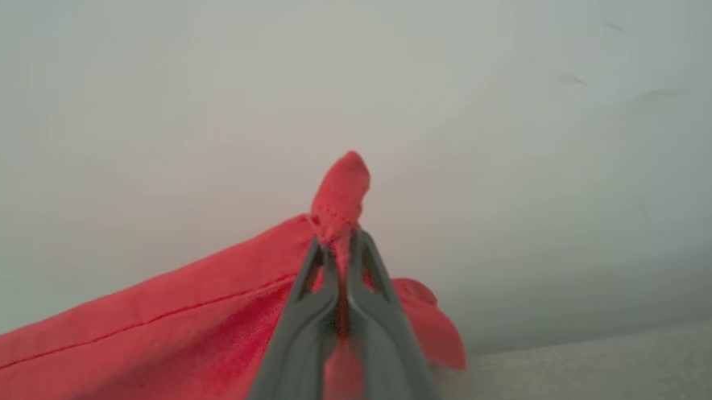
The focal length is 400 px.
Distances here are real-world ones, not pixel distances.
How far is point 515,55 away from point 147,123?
23.5 cm

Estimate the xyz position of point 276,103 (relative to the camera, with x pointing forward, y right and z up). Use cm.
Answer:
(25.2, -5.1, 6.1)

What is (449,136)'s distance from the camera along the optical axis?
261 millimetres

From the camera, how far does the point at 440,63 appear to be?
236 mm

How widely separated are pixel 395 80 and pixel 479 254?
0.516 ft

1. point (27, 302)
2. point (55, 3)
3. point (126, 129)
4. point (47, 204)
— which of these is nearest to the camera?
point (55, 3)

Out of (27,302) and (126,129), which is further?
(27,302)

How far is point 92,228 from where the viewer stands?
0.31 metres

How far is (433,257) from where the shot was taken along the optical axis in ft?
1.05

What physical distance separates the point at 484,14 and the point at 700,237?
0.807ft

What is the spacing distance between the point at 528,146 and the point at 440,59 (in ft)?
0.27

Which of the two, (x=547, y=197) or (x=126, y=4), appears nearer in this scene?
(x=126, y=4)

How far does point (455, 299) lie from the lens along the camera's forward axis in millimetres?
348

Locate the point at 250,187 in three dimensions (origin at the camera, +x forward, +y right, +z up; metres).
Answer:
(0.288, -0.077, 0.009)

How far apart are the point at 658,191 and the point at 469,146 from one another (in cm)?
14.1

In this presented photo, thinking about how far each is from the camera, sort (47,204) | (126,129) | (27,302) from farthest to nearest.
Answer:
(27,302) → (47,204) → (126,129)

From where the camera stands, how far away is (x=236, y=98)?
0.25m

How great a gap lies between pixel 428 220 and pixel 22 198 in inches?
12.67

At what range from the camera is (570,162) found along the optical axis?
0.27 metres

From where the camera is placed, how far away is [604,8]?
21.7 cm

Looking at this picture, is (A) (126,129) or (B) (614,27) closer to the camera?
(B) (614,27)

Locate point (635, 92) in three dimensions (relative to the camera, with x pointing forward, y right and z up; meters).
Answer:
(0.242, 0.168, 0.064)

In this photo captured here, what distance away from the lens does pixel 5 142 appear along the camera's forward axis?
271 millimetres
